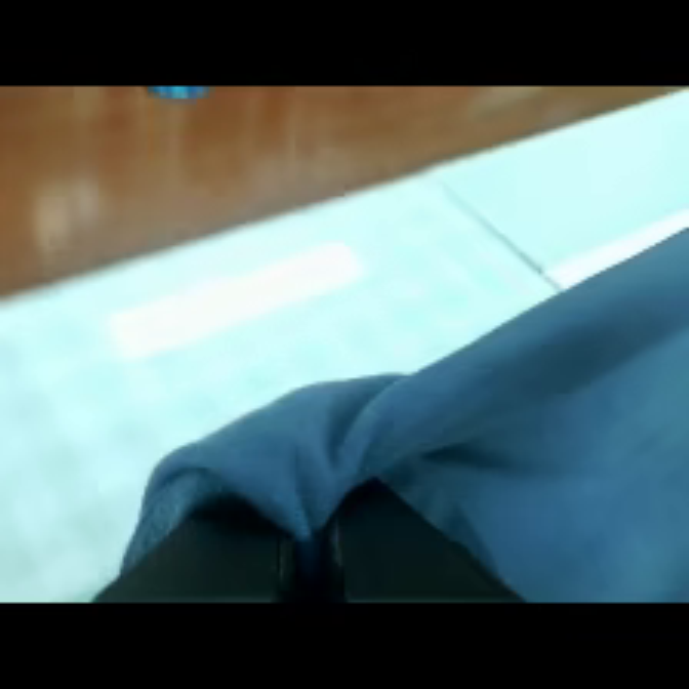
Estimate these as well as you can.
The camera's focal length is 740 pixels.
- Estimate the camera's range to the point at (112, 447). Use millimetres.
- 746 millimetres
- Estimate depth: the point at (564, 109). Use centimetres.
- 121.2 centimetres
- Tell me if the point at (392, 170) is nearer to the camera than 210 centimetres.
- yes
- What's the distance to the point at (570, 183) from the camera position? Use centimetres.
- 113.2 centimetres
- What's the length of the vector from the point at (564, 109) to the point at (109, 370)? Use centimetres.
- 86.4 centimetres
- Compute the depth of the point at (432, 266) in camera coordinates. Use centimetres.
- 98.0 centimetres
